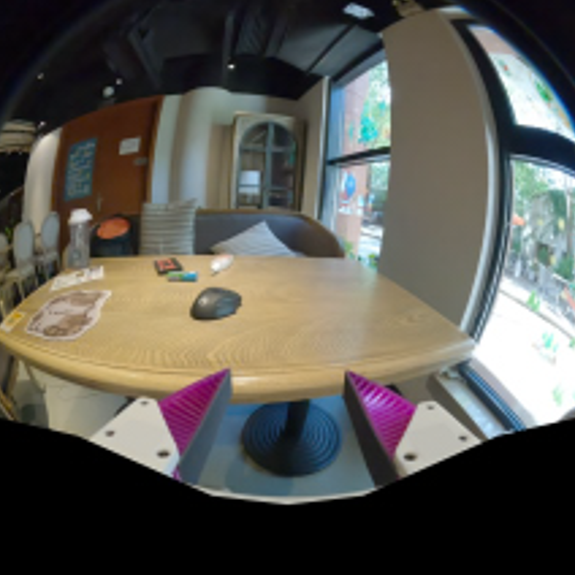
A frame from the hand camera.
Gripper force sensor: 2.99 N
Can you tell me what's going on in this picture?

A gripper with two magenta-lined fingers faces a table holding a few small items, in a café-like room with a cushioned seat and bright windows.

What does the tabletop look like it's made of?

Light-coloured wood

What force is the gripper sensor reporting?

The gripper force sensor reads 2.99 N.

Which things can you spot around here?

There is a table with a mouse, a bottle and some papers or stickers on it, plus a couch with cushions, chairs, a cabinet and large windows.

How far is the light wooden table at (310,334) from me, looking through this camera? (Unit: feet) Leave out the unit.

1.4

